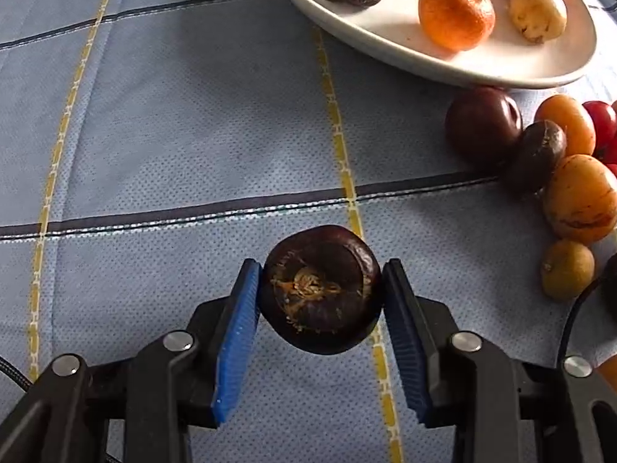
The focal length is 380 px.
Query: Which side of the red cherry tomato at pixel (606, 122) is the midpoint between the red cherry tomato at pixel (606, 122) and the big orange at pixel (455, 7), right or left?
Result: left
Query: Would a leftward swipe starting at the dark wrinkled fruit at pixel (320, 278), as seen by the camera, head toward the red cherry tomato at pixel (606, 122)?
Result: no
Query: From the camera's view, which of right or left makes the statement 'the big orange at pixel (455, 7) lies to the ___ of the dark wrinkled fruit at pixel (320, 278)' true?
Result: right
